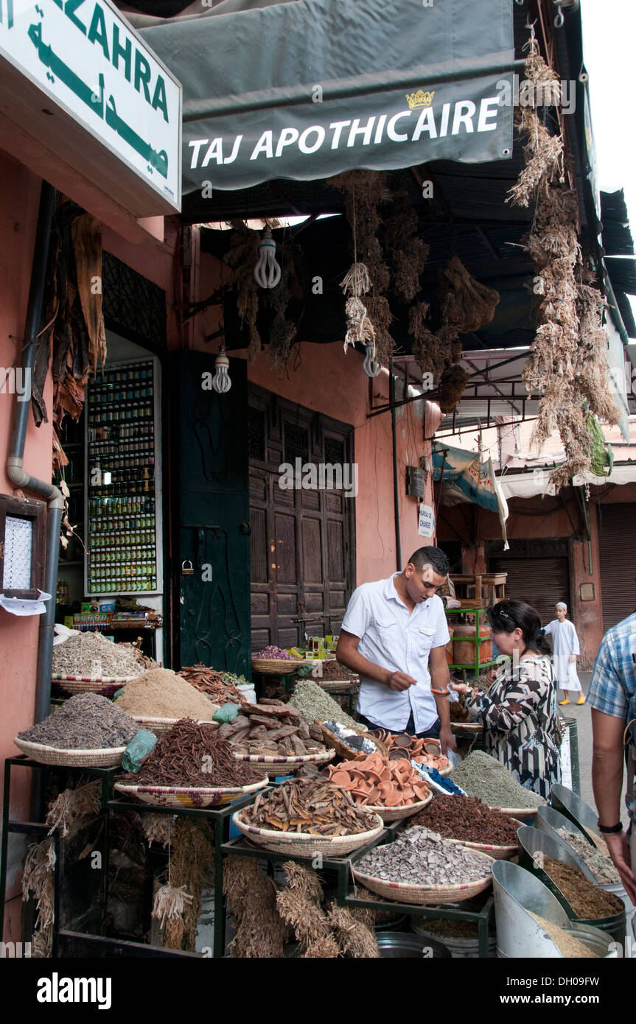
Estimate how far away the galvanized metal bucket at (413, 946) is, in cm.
304.1
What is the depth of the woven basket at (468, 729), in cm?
518.4
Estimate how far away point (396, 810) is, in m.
3.184
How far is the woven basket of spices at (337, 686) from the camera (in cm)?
673.8
